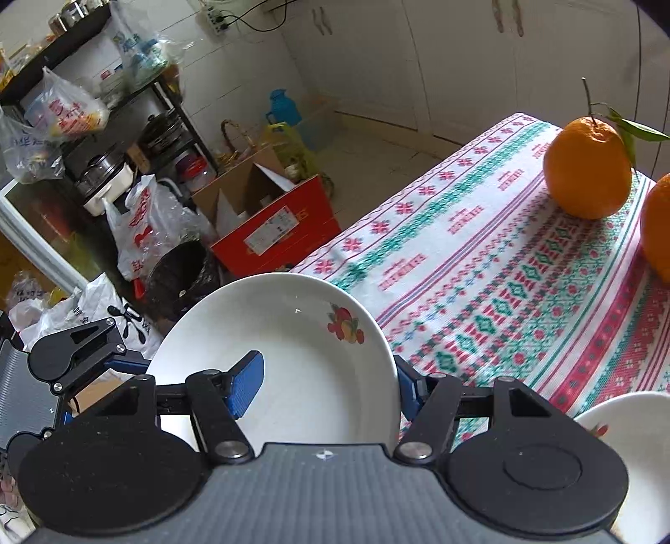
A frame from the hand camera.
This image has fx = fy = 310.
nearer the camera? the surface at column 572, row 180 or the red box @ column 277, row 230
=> The surface at column 572, row 180, by the look of it.
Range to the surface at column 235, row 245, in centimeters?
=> The camera is 70.3 cm from the surface at column 235, row 245.
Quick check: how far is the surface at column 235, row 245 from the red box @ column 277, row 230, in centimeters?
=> Around 10.5 cm, point to point.
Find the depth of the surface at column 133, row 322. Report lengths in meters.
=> Roughly 0.708 m.
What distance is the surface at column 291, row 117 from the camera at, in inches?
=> It's about 53.3 in away.
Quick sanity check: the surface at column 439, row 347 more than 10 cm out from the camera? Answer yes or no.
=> yes
